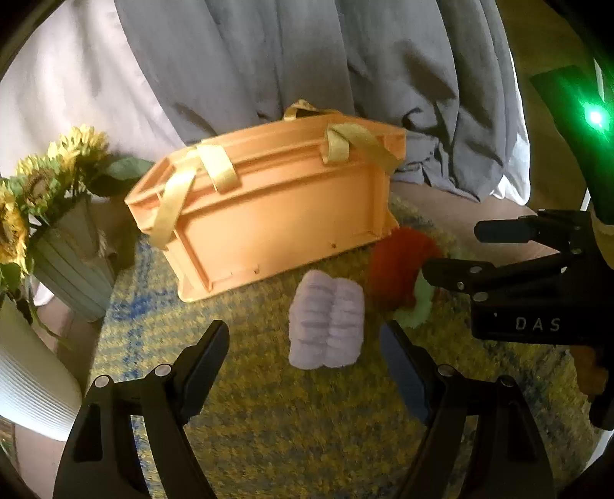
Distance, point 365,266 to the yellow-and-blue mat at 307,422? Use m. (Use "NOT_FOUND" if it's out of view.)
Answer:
0.179 m
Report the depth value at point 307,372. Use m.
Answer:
0.182 m
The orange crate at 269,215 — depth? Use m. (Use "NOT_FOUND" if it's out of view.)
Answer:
0.228 m
